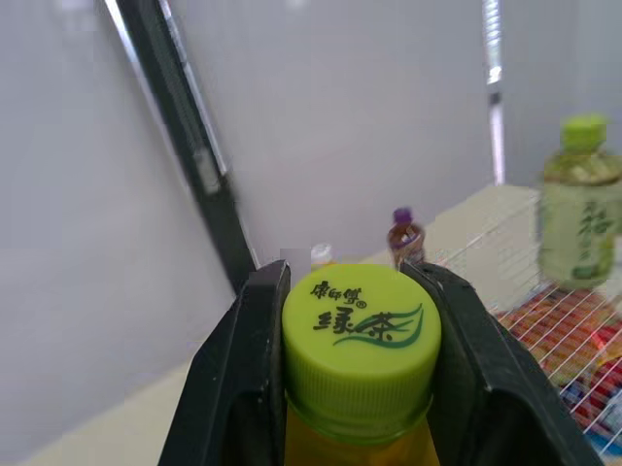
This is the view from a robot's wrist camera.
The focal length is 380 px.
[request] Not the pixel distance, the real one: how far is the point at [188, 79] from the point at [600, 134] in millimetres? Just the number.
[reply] 575
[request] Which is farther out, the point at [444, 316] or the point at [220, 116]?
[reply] point at [220, 116]
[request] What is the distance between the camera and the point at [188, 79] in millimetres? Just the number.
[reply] 630
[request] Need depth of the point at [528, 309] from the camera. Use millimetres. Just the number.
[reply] 401
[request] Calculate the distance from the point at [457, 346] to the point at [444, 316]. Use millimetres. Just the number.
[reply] 8
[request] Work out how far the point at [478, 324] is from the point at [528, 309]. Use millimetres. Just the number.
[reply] 394
